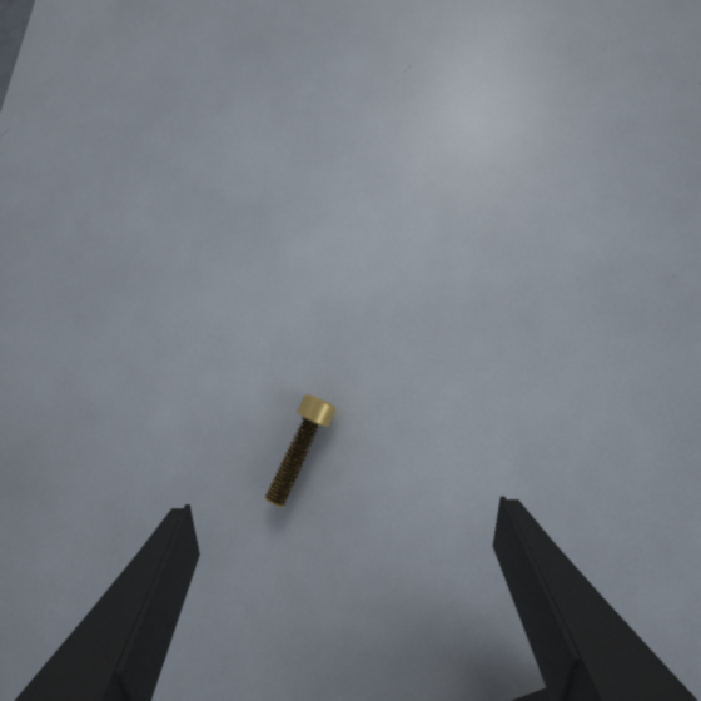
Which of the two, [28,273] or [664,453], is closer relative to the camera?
[664,453]

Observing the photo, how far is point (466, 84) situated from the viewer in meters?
0.194

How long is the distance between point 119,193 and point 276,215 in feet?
0.259

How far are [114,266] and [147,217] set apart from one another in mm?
26

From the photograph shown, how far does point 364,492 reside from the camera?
15.9 cm

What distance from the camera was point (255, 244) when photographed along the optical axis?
0.631ft

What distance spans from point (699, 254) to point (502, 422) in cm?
8.9

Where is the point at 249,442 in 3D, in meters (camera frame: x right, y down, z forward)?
(-0.037, 0.034, 0.171)

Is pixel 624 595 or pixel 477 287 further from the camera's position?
pixel 477 287

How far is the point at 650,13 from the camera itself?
0.187m

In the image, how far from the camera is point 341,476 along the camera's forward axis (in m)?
0.161

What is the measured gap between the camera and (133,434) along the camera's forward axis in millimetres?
180

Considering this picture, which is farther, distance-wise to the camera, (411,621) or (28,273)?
(28,273)

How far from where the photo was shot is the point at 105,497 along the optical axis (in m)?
0.175

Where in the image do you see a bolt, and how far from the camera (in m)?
[299, 448], 0.158 m

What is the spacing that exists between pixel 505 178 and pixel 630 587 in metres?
0.146

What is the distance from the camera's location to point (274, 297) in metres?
0.184

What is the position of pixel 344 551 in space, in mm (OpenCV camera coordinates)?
(-2, 67, 155)
